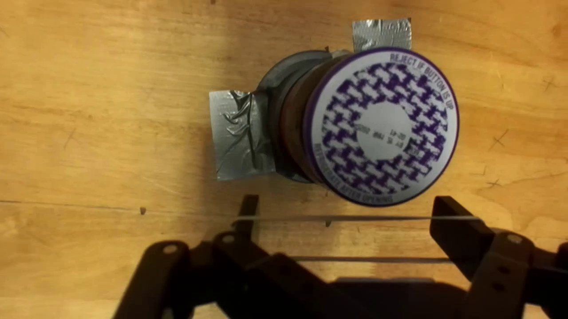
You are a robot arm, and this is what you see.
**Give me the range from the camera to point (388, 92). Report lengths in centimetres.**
In camera coordinates, point (388, 92) has a depth of 13 cm.

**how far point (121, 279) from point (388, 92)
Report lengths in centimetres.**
The Euclidean distance from point (121, 279) to point (388, 92) measures 25 cm.

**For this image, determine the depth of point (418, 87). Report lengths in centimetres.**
The camera is separated from point (418, 87) by 13 cm.

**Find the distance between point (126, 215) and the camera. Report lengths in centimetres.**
Point (126, 215) lies at roughly 26 cm from the camera.

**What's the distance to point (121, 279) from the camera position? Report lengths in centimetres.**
The distance from the camera to point (121, 279) is 26 cm.

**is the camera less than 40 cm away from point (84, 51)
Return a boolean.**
true

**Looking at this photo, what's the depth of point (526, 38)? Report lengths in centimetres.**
Measured from the camera, point (526, 38) is 28 cm away.

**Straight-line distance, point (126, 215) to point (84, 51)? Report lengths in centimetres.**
In the real scene, point (126, 215) and point (84, 51) are separated by 13 cm, point to point.

